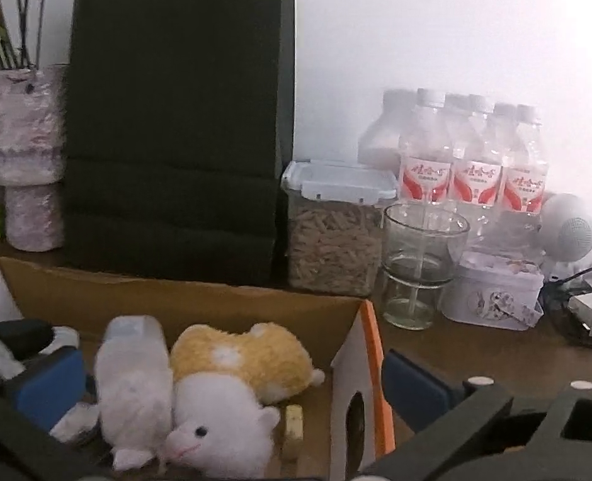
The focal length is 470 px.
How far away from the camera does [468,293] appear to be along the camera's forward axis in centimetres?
46.5

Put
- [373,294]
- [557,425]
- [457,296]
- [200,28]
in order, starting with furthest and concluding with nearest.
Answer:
[373,294] → [457,296] → [200,28] → [557,425]

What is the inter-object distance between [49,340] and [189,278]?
0.212 meters

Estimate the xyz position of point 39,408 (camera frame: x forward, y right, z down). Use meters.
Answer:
(0.093, -0.059, 0.040)

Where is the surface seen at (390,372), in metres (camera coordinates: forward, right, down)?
(0.129, 0.028, 0.038)

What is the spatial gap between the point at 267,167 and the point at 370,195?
0.350 feet

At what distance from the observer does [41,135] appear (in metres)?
0.495

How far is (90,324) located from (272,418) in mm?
207

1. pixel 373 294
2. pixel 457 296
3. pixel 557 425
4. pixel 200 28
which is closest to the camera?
pixel 557 425

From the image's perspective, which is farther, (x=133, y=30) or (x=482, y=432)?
(x=133, y=30)

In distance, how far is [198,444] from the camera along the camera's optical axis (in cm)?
24.1

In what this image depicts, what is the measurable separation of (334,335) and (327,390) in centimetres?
4.4

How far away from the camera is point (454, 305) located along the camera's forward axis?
0.474 m

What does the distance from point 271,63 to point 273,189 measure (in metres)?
0.125

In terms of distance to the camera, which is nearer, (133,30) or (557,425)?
(557,425)

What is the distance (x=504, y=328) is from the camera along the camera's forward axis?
465 mm

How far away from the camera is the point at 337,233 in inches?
19.17

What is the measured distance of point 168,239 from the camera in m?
0.508

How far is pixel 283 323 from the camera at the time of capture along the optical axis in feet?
1.189

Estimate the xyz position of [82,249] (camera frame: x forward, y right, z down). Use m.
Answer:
(0.533, -0.261, 0.011)

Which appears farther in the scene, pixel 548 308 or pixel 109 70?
pixel 548 308

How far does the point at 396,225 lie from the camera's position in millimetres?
438

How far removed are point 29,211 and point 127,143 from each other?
0.180 m
